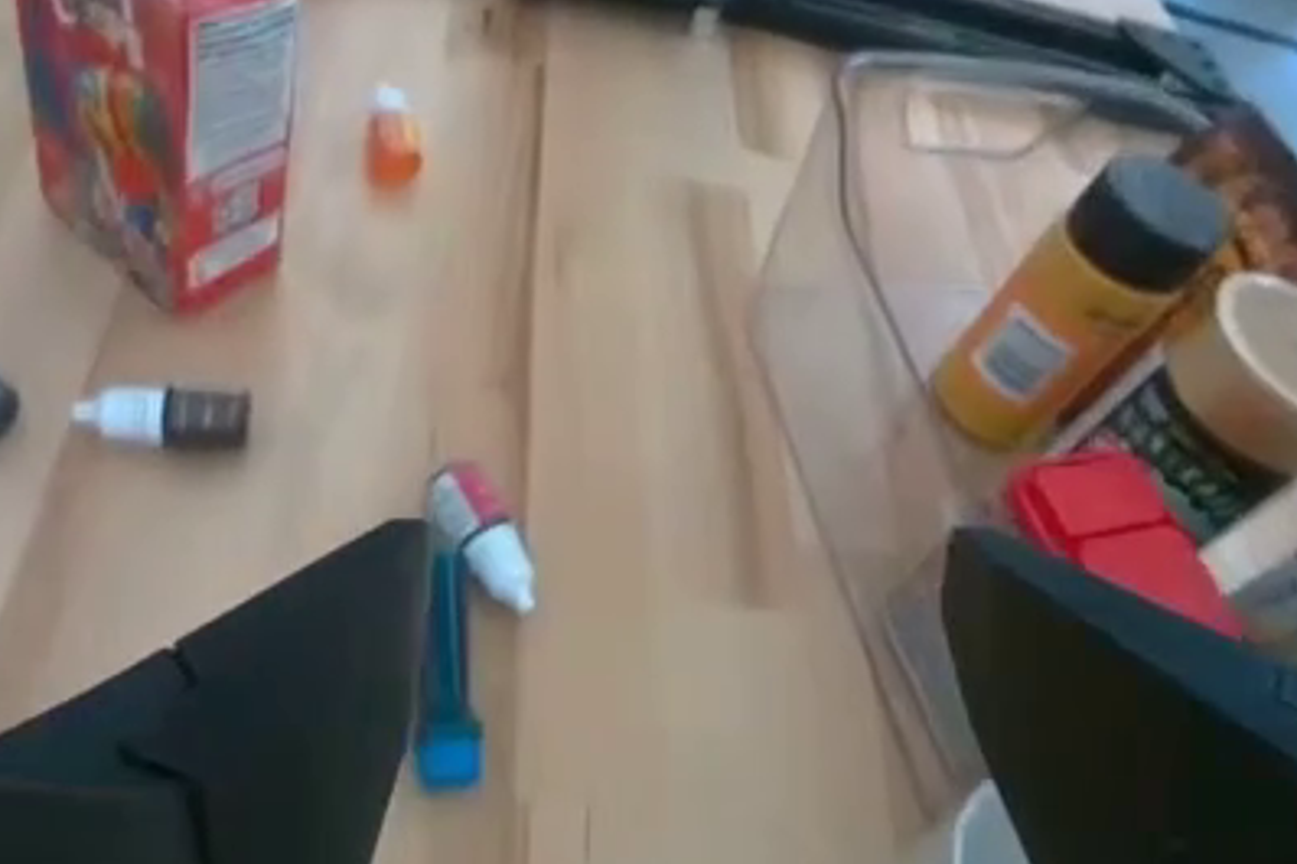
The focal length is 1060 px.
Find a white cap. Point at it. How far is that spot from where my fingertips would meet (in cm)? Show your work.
Where the fingertips would meet: pixel (711, 561), depth ≈ 10.9 cm
White cap: pixel (496, 552), depth ≈ 30.8 cm
Ahead = object depth − fingertip depth = 30.8 − 10.9 = 19.9 cm
Right of the fingertips ≈ -4.3 cm
Down from the fingertips ≈ 3.1 cm
Total distance = √(ahead² + right² + down²) = √(19.9² + (-4.3)² + 3.1²) = 20.6 cm
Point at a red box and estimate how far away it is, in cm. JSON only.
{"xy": [154, 1], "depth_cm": 26.7}
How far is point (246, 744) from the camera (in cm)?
6.5
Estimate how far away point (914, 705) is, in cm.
33.2
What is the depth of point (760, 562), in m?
0.350
